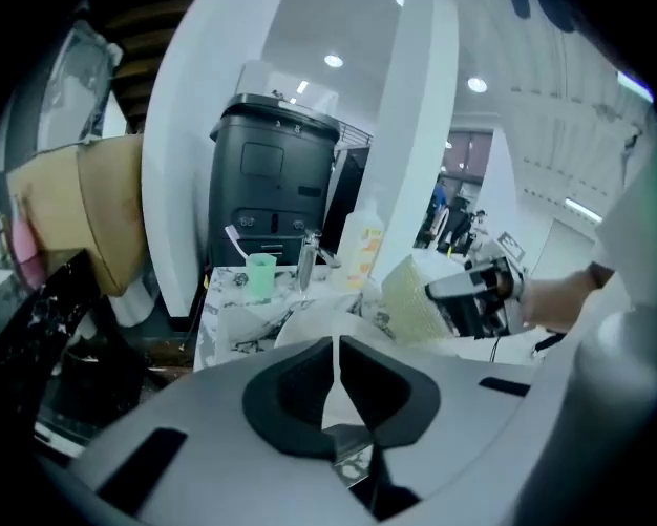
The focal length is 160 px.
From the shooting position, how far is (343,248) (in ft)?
1.42

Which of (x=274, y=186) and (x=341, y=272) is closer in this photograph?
(x=341, y=272)

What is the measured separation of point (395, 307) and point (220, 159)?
748mm

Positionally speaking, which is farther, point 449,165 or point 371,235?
point 449,165

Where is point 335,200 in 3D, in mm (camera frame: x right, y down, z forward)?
(46, -432, 1045)

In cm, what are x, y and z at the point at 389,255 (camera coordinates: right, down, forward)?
(25.6, -3.1, 63.6)

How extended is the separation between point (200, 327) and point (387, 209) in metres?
0.63

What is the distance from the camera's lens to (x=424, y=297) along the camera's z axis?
18.9cm

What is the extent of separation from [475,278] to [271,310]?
1.322 feet

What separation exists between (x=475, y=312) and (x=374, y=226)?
294 millimetres

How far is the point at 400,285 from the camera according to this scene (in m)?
0.22

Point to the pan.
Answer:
[301,323]

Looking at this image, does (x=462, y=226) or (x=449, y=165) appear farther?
(x=449, y=165)

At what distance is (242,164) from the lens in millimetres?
511

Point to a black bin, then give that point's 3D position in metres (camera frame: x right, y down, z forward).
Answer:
(270, 185), at (-0.238, -0.317, 0.591)

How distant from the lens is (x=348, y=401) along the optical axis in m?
0.28

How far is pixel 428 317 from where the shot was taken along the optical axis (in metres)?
0.18

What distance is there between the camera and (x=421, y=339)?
0.19 meters

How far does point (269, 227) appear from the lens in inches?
26.46
